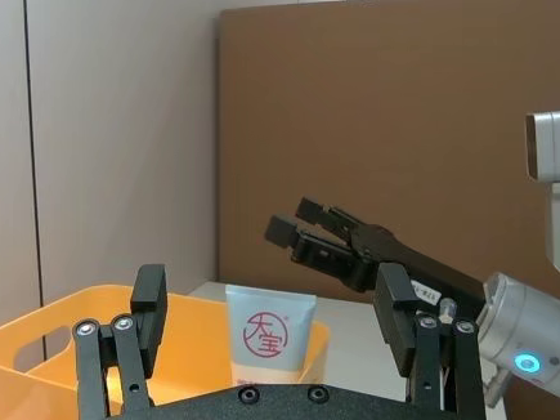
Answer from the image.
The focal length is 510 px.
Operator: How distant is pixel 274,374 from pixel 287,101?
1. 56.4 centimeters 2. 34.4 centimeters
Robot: 1
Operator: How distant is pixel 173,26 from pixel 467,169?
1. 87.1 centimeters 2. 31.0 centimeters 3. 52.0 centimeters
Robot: 3
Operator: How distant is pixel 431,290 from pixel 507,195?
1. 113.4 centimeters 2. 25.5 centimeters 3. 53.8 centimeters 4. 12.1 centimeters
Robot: 3
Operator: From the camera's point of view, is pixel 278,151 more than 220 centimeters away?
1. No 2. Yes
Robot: 1
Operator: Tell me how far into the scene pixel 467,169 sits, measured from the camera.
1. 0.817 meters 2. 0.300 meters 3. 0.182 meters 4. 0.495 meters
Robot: 1
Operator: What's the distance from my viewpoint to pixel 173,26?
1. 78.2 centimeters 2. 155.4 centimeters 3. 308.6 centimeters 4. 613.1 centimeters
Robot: 1
